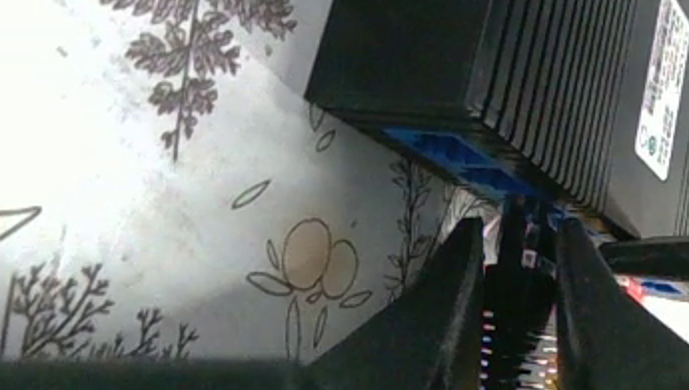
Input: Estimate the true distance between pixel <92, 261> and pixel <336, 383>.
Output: 3.4 centimetres
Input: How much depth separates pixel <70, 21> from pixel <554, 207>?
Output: 4.5 centimetres
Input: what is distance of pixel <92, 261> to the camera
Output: 10.0 centimetres
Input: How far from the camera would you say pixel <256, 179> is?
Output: 11.7 centimetres
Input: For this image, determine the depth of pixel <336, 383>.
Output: 8.1 centimetres
